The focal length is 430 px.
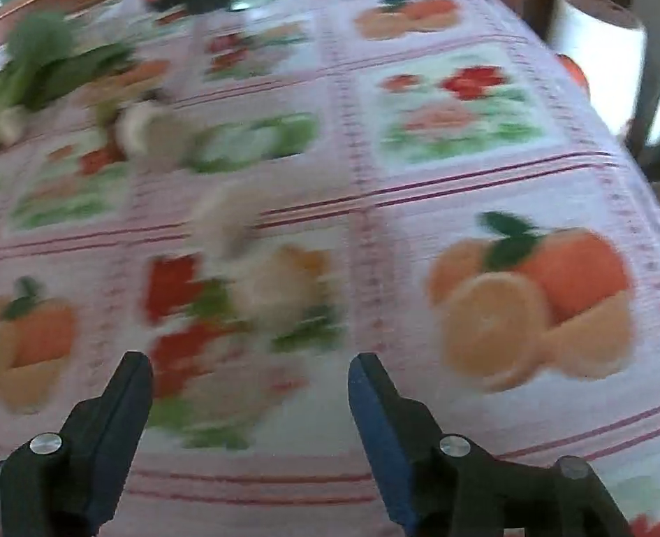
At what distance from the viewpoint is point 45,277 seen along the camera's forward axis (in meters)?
0.196

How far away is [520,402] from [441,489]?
75mm

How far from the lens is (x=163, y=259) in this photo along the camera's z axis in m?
0.196

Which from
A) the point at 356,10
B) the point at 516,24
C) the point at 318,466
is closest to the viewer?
the point at 318,466

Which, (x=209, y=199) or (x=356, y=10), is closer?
(x=209, y=199)

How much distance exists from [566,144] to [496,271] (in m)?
0.087

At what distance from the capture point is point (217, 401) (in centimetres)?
15.4

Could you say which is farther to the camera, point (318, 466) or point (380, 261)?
point (380, 261)

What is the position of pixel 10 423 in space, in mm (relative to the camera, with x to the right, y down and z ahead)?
(-143, 75, 149)

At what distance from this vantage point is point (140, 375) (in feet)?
0.331

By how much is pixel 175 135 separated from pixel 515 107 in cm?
19.2

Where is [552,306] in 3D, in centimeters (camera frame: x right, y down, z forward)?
(8.7, 1.5, 15.0)

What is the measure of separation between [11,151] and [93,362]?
0.239 metres

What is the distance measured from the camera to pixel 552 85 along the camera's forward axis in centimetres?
21.5

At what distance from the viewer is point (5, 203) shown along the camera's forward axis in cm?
23.7

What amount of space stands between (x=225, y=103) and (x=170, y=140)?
0.063m

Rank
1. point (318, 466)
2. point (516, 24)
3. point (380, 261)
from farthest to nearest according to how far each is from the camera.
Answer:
point (516, 24) → point (380, 261) → point (318, 466)

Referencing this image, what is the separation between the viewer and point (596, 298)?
0.479 feet

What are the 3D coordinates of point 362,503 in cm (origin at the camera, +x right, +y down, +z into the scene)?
(1.4, 7.7, 12.7)

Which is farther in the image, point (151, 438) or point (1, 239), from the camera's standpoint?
point (1, 239)

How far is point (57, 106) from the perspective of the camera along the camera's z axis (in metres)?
0.305

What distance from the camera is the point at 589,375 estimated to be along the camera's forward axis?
0.432ft

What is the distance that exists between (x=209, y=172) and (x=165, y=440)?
14.6 centimetres
